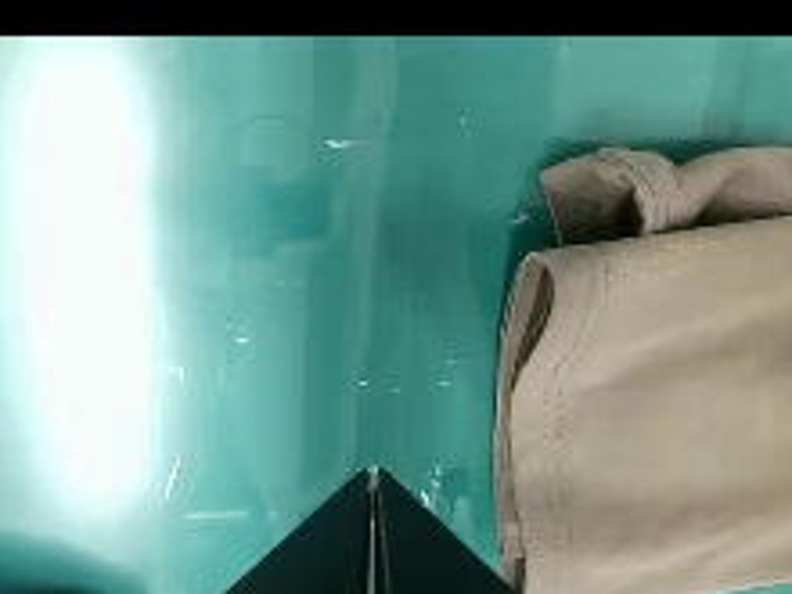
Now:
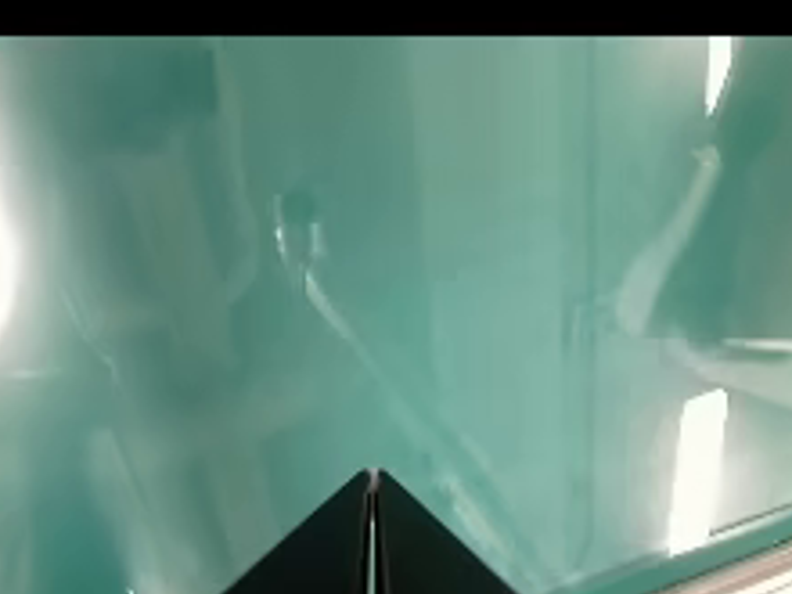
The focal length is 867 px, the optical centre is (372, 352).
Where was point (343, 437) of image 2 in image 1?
out of view
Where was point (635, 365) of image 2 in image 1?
out of view
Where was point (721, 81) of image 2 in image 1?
out of view
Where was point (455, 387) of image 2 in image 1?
out of view
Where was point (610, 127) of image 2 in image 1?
out of view
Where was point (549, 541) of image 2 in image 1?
out of view
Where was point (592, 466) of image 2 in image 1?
out of view
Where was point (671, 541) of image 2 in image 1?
out of view
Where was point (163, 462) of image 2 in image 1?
out of view
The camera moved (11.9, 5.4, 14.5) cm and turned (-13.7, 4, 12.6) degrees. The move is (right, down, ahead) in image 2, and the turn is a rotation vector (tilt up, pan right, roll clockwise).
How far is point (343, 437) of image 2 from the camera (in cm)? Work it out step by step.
Same point in image 1: out of view, so can't triangulate
Depth ≈ 35.1 cm
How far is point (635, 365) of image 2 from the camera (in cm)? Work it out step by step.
Same point in image 1: out of view, so can't triangulate
Depth ≈ 38.3 cm
